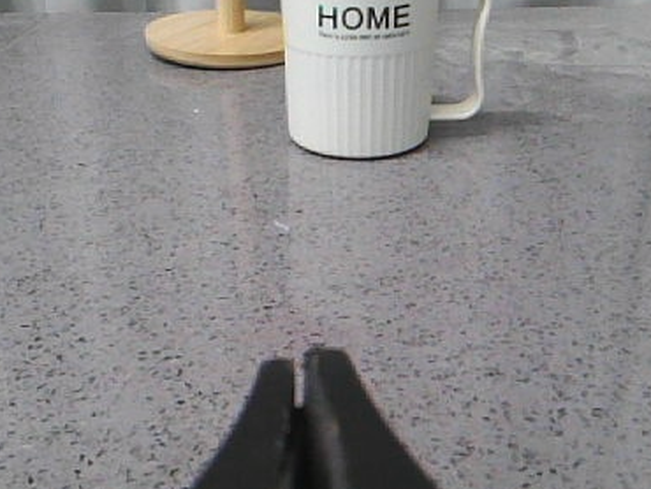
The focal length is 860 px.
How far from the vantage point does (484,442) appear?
0.252m

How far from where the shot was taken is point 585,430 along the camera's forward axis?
257mm

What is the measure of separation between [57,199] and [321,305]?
0.154 metres

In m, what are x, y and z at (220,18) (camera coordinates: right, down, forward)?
(-0.078, -0.168, 0.634)

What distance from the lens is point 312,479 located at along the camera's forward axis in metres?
0.091

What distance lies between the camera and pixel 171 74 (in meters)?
0.582

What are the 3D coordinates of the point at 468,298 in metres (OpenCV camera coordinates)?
(0.052, 0.019, 0.320)

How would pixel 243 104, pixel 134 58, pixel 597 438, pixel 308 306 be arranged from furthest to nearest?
1. pixel 134 58
2. pixel 243 104
3. pixel 308 306
4. pixel 597 438

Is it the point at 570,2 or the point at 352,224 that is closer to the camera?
the point at 352,224

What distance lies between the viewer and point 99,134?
0.478 meters

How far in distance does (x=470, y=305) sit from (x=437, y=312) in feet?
0.045

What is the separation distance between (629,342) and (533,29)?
441 millimetres

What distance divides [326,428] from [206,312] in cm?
22.3

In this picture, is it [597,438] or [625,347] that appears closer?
[597,438]

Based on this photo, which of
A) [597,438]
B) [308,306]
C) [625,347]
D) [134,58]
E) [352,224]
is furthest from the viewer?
[134,58]

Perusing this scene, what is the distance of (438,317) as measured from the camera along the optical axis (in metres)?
0.309

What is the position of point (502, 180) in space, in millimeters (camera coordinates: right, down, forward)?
(85, -31, 417)

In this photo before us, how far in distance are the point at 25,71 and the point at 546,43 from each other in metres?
0.378

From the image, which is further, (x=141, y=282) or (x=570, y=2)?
(x=570, y=2)

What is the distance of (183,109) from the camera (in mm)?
514

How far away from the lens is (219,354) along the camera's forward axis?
28.9cm

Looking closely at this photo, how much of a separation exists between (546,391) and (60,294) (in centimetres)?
17.6

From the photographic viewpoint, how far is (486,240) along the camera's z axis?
1.185 feet
